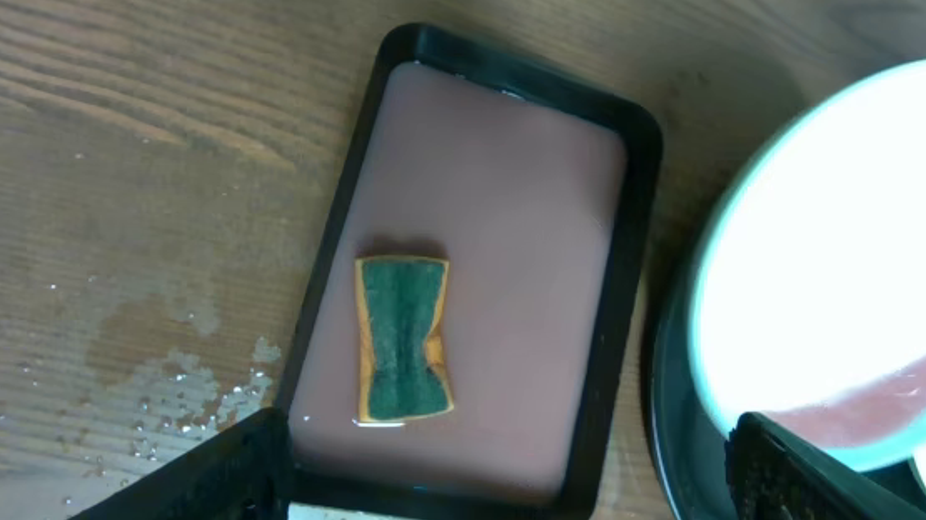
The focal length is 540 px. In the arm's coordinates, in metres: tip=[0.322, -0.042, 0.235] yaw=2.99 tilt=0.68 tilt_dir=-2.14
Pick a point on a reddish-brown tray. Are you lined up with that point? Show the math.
Reddish-brown tray: pixel (508, 197)
Spot straight below the gripper: (387, 365)
Error right in the image ≈ 0.075 m
Error up in the image ≈ 0.106 m
Image right, in the arm's axes = (cos(yaw), sin(yaw)) = (cos(2.99), sin(2.99)) = (-0.989, 0.151)
Image up, in the arm's axes = (-sin(yaw), cos(yaw)) = (-0.151, -0.989)
Move = error right × image right + error up × image up = 0.075 × (-0.989, 0.151) + 0.106 × (-0.151, -0.989) = (-0.090, -0.094) m
Goal = tip + move = (0.322, -0.042) + (-0.090, -0.094) = (0.232, -0.136) m
Length of the move = √((-0.090)² + (-0.094)²) = 0.130 m
Lined up (within 0.02 m)? 0.130 ≥ 0.02, so no
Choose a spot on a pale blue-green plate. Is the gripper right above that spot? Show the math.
Pale blue-green plate: pixel (876, 232)
Spot straight below the gripper: (387, 365)
Error right in the image ≈ 0.206 m
Error up in the image ≈ 0.065 m
Image right, in the arm's axes = (cos(yaw), sin(yaw)) = (cos(2.99), sin(2.99)) = (-0.989, 0.151)
Image up, in the arm's axes = (-sin(yaw), cos(yaw)) = (-0.151, -0.989)
Move = error right × image right + error up × image up = 0.206 × (-0.989, 0.151) + 0.065 × (-0.151, -0.989) = (-0.214, -0.033) m
Goal = tip + move = (0.322, -0.042) + (-0.214, -0.033) = (0.108, -0.075) m
Length of the move = √((-0.214)² + (-0.033)²) = 0.217 m
Lined up (within 0.02 m)? 0.217 ≥ 0.02, so no
